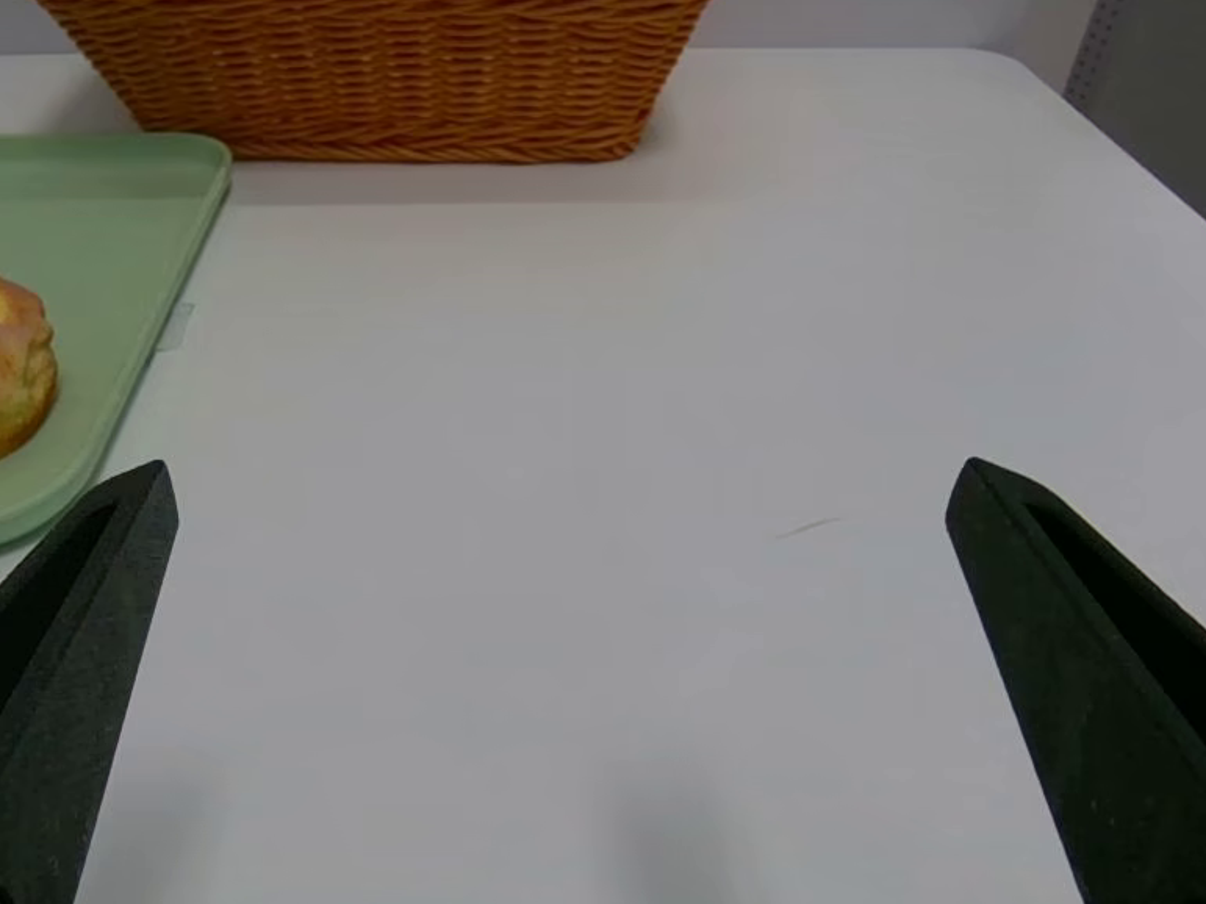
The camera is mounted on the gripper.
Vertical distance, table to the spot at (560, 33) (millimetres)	59
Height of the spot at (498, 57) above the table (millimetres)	49
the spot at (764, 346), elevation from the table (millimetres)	0
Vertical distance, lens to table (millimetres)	183
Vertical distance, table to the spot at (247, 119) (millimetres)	18
